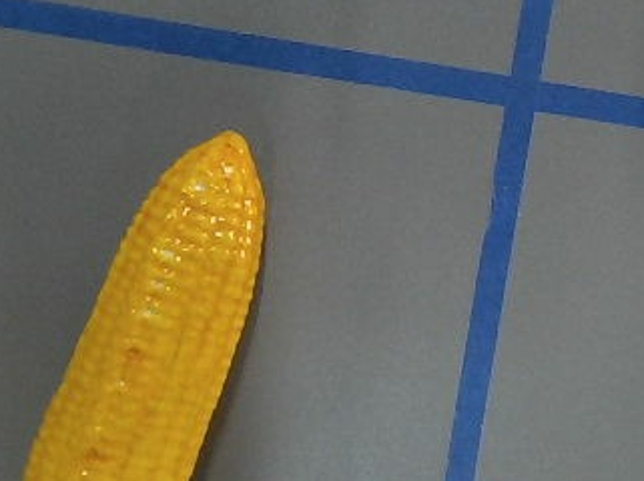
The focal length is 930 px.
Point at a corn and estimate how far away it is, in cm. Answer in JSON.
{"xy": [147, 361], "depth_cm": 26.1}
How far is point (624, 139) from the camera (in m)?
0.308
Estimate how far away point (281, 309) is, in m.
0.307
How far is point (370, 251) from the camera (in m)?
0.306
